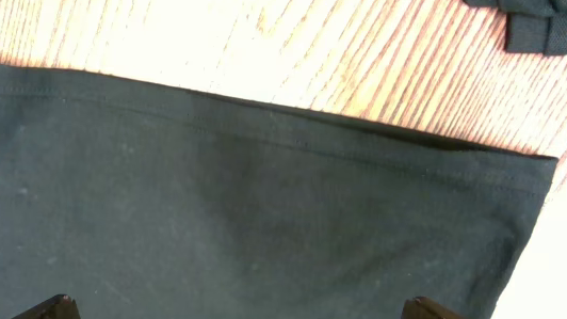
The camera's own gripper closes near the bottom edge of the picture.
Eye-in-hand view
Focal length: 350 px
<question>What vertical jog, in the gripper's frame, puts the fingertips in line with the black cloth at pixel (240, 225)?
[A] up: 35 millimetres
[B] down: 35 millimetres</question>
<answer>B</answer>
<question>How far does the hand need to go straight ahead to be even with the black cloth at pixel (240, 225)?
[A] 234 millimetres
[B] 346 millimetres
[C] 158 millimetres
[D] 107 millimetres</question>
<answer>D</answer>
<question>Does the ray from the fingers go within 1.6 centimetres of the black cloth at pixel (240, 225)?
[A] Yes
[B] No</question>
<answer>B</answer>
